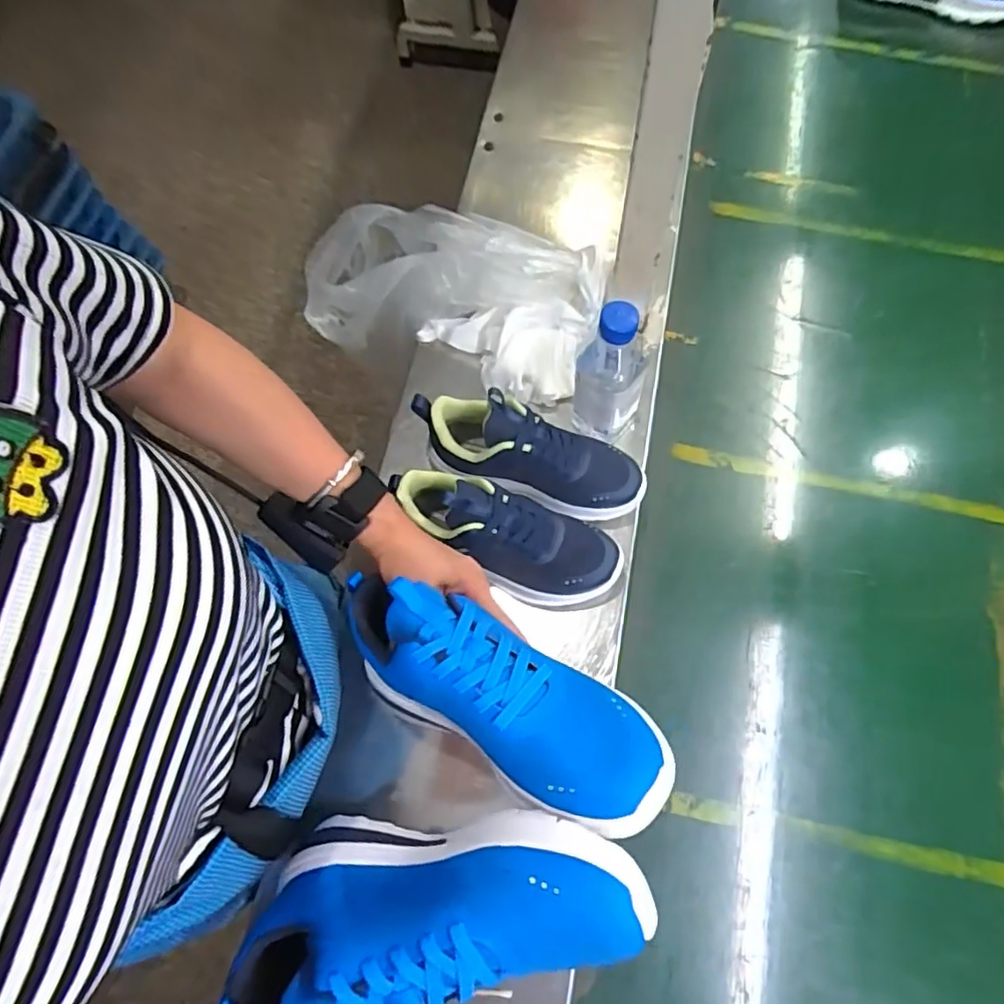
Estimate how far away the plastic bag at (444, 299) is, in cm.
68.3
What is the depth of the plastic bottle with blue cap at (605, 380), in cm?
56.5
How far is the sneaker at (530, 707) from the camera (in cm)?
42.2
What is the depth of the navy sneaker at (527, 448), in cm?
56.9
